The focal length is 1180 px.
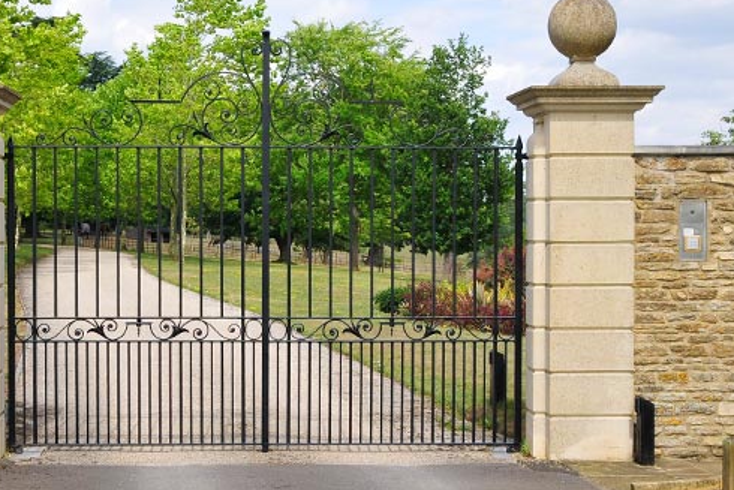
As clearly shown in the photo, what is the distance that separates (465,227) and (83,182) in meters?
17.8

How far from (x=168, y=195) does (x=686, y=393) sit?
29.1 metres

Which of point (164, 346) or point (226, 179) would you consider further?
point (226, 179)

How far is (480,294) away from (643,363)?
12.4m

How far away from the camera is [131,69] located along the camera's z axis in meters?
35.7

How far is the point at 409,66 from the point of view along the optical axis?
54347 mm

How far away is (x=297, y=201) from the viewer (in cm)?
3456

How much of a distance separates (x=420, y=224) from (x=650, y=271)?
19438 millimetres

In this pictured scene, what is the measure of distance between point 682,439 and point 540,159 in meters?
2.71

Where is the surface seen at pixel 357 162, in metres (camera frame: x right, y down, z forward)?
(-0.25, -2.10, 30.24)

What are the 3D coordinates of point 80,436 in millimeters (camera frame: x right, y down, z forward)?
(-2719, 1820, 11019)

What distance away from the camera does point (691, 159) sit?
10.3 meters

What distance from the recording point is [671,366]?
10324 mm

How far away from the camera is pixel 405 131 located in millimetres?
25805

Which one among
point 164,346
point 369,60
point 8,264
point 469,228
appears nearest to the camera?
point 8,264

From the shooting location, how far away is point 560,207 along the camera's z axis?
10.1 metres

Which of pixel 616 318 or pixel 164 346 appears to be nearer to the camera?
pixel 616 318

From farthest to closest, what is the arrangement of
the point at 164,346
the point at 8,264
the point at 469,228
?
1. the point at 469,228
2. the point at 164,346
3. the point at 8,264

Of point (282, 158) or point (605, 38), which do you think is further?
point (282, 158)

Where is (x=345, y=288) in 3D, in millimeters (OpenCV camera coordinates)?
(-548, 1089, 29598)

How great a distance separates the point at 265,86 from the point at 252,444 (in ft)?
10.4

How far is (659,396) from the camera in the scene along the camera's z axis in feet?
33.9

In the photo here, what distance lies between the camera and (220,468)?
32.2ft
